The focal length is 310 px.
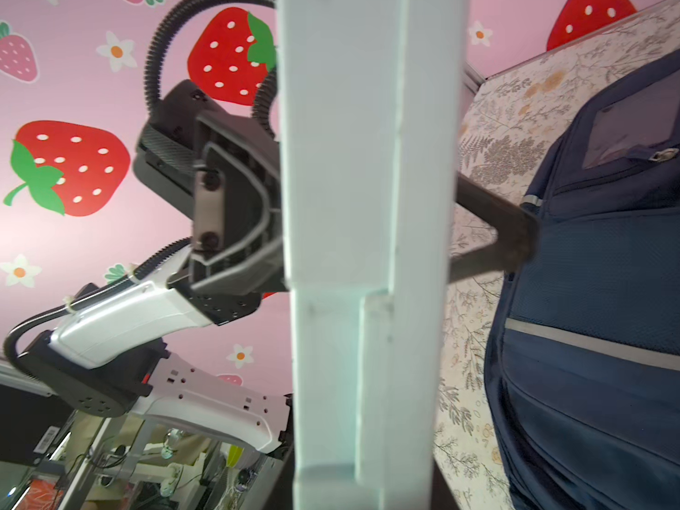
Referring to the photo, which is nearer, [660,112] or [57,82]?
[660,112]

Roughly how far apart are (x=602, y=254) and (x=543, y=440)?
140 mm

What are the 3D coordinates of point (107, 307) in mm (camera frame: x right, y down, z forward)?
(-210, 45, 298)

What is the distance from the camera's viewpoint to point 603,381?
19.1 centimetres

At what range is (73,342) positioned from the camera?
1.068 ft

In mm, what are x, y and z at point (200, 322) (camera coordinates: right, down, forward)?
(-121, 55, 280)

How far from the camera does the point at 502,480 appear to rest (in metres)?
0.306

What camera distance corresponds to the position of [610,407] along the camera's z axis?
17.9 cm

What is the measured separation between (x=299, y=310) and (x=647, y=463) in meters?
0.221

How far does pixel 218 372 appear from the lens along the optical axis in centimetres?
78.2

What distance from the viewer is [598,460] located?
184 millimetres

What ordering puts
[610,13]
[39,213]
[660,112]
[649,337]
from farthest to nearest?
[39,213] → [610,13] → [660,112] → [649,337]

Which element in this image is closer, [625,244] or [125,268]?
[625,244]

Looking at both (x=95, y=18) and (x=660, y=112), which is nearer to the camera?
(x=660, y=112)

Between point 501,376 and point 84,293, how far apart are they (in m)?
0.411

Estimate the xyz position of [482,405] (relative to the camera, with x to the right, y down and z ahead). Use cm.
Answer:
(17.3, 17.0, 36.4)

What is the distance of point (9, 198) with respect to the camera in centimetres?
62.2

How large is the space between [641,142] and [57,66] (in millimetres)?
880

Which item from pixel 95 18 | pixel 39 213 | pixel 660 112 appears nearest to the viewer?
pixel 660 112

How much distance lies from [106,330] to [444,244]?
363mm

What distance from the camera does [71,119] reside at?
24.33 inches

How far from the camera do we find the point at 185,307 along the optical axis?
27.2cm

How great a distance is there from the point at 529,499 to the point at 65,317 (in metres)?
0.440
